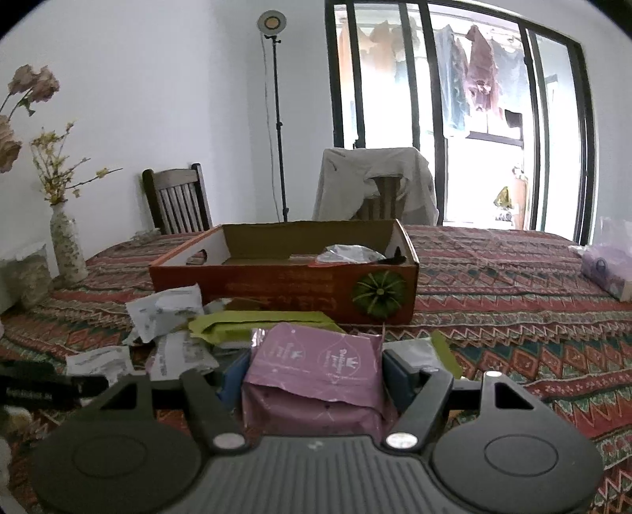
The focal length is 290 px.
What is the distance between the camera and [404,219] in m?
1.219

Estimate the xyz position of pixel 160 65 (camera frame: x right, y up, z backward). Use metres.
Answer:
(-0.643, 0.908, -0.820)

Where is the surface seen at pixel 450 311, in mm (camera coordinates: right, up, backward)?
(161, -31, -329)

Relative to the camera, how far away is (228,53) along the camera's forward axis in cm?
134.8

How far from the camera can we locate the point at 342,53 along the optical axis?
5.403 feet

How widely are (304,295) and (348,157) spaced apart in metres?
1.066

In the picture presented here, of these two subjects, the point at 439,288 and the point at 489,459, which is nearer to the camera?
the point at 489,459

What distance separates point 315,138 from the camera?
184.9 centimetres

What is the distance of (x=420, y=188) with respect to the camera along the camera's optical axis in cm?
113.7

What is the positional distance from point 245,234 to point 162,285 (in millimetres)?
226

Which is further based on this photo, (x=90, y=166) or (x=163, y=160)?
(x=163, y=160)

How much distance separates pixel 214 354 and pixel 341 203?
1124 mm

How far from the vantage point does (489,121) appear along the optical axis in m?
2.822

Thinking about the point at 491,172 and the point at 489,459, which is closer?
the point at 489,459

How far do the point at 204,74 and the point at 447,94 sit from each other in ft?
6.426

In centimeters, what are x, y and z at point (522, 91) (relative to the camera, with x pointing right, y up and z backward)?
(213.4, 201.9, -196.1)

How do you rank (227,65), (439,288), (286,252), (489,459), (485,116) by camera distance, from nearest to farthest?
(489,459) → (439,288) → (286,252) → (227,65) → (485,116)

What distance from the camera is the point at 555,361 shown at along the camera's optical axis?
21.6cm

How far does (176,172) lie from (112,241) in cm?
43.7

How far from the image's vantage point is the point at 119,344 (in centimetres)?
29.6

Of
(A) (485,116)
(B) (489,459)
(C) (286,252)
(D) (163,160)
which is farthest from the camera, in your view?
(A) (485,116)

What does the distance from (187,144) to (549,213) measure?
8.862ft

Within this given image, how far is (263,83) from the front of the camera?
1671 millimetres
